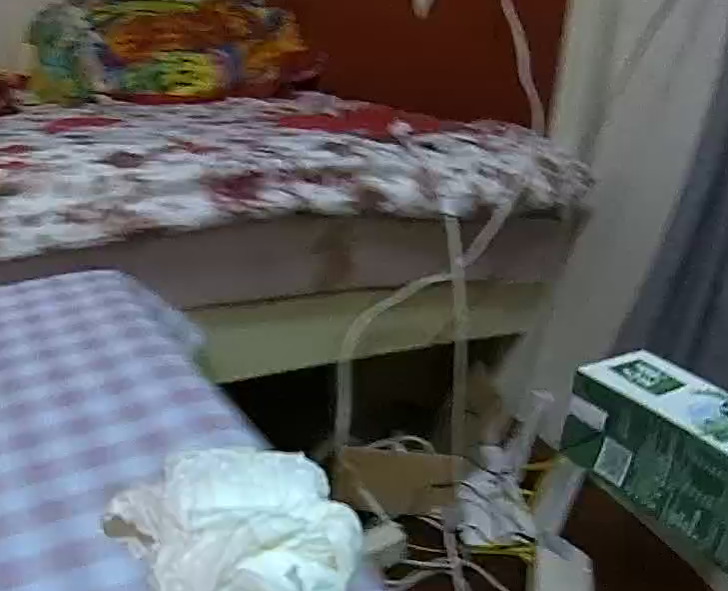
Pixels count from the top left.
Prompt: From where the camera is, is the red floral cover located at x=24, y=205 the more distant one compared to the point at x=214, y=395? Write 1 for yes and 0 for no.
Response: 1

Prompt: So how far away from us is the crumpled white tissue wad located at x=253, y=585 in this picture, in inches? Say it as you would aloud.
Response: three inches

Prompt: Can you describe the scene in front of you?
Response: I see a bedroom with a bed covered in a white and red patterned cover, with a colourful pillow on top. In front of it is a surface with a checked cloth and a crumpled white bundle, and a green and white box sits off to the right. Cables and bits of clutter lie on the floor between them, with curtains hanging on the right.

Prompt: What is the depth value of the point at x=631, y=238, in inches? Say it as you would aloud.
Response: thirty-four inches

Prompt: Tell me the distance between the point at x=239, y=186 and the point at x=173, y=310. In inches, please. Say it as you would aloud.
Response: five inches

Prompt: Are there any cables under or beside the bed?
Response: Yes, several cables are tangled on the floor there.

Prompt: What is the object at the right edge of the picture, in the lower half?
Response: A green and white box

